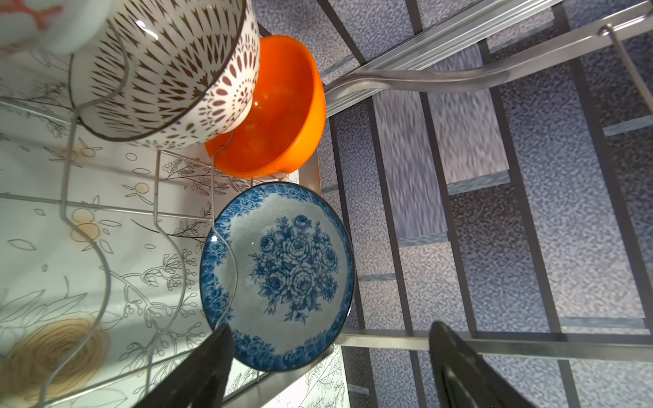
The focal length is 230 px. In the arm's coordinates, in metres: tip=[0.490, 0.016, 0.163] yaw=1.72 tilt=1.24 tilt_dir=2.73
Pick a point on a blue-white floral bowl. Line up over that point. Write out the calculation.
Blue-white floral bowl: pixel (282, 228)
Going straight down, the gripper lands at: (162, 330)
Error right in the image ≈ 0.046 m
Error up in the image ≈ 0.076 m
Image right, in the arm's axes = (cos(yaw), sin(yaw)) = (cos(1.72), sin(1.72)) = (-0.149, 0.989)
Image up, in the arm's axes = (-sin(yaw), cos(yaw)) = (-0.989, -0.149)
Move = error right × image right + error up × image up = 0.046 × (-0.149, 0.989) + 0.076 × (-0.989, -0.149) = (-0.082, 0.034) m
Goal = tip + move = (0.490, 0.016) + (-0.082, 0.034) = (0.408, 0.050) m
Length of the move = √((-0.082)² + 0.034²) = 0.089 m
Already lined up (within 0.02 m)? 0.089 ≥ 0.02, so no
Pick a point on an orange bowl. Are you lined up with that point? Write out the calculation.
Orange bowl: pixel (293, 80)
Going straight down, the gripper lands at: (162, 330)
Error right in the image ≈ -0.002 m
Error up in the image ≈ 0.174 m
Image right, in the arm's axes = (cos(yaw), sin(yaw)) = (cos(1.72), sin(1.72)) = (-0.149, 0.989)
Image up, in the arm's axes = (-sin(yaw), cos(yaw)) = (-0.989, -0.149)
Move = error right × image right + error up × image up = -0.002 × (-0.149, 0.989) + 0.174 × (-0.989, -0.149) = (-0.172, -0.028) m
Goal = tip + move = (0.490, 0.016) + (-0.172, -0.028) = (0.318, -0.012) m
Length of the move = √((-0.172)² + (-0.028)²) = 0.174 m
Lined up (within 0.02 m)? 0.174 ≥ 0.02, so no
